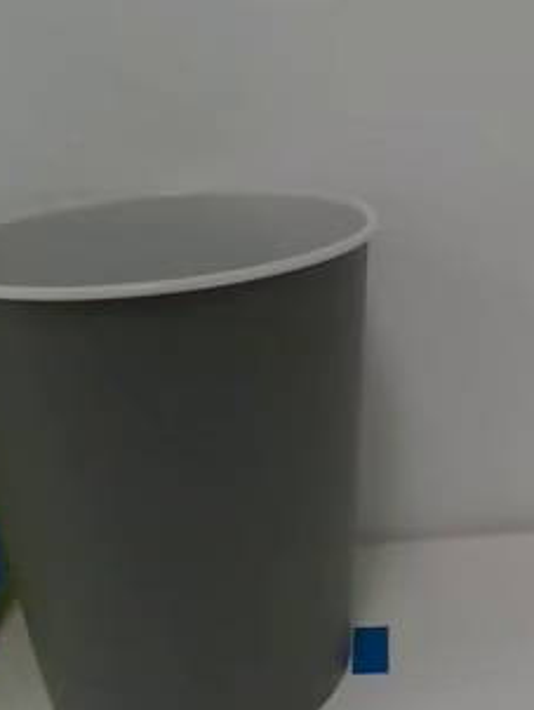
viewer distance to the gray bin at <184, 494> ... 15.0 inches
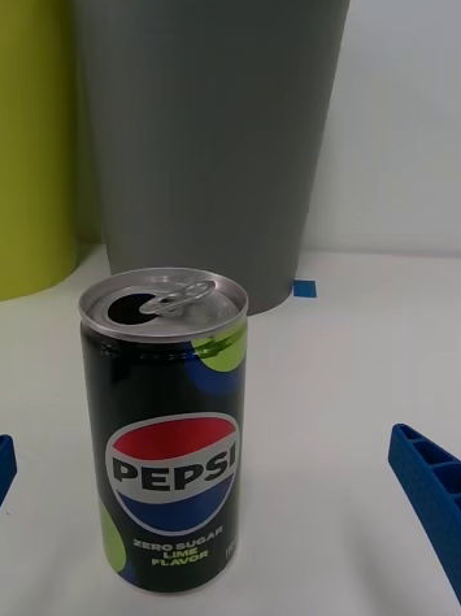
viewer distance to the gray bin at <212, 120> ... 12.3 inches
